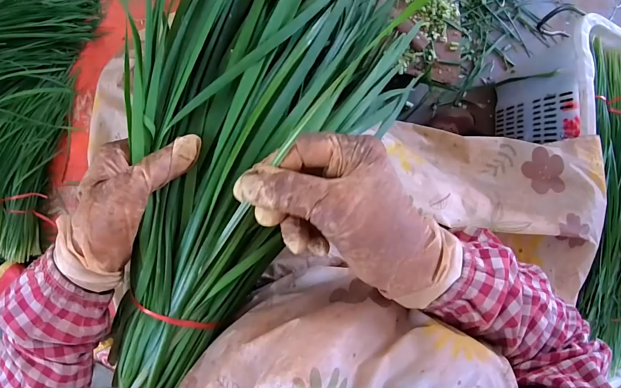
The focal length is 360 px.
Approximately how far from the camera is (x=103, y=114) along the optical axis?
27.6 centimetres

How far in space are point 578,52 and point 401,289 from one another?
20.18 inches

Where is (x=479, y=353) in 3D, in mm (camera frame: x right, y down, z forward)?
(113, 100, 199)

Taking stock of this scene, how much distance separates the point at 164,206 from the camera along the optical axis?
0.716 feet

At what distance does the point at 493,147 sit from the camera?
45.0 cm

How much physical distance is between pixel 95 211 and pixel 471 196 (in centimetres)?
39.6

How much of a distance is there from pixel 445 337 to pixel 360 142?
13.4 cm

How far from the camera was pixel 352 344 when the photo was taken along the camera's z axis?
0.676 feet

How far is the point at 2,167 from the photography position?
1.886ft

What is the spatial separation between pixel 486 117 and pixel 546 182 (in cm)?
38.9

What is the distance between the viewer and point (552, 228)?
1.165ft

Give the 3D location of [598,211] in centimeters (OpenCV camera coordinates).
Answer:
(38.5, 1.5, 36.4)

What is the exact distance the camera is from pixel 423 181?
1.331 feet

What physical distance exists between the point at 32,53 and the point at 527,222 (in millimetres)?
939

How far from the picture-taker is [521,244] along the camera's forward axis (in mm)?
389

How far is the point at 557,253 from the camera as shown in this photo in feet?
1.210

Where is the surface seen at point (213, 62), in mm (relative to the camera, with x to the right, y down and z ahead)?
(-63, -89, 224)
